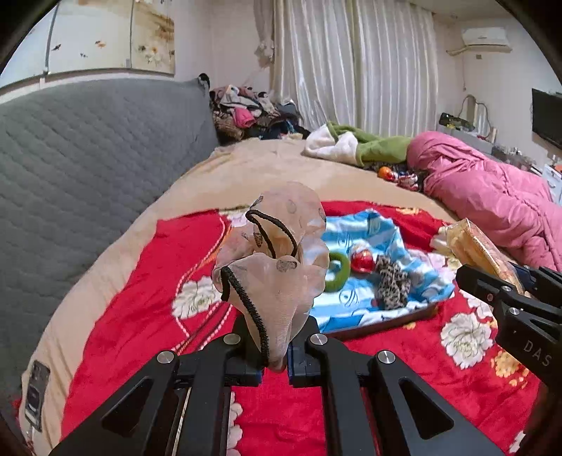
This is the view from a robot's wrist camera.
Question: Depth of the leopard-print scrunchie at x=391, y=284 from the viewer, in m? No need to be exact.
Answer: 0.32 meters.

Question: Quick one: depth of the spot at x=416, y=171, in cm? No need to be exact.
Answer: 70 centimeters.

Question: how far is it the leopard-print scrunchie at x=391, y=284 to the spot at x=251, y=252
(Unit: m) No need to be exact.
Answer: 0.30 meters.

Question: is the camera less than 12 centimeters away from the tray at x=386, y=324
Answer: No.

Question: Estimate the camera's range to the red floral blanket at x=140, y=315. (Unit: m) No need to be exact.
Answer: 0.30 meters.

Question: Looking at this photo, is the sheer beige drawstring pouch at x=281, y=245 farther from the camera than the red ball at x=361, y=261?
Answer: No.

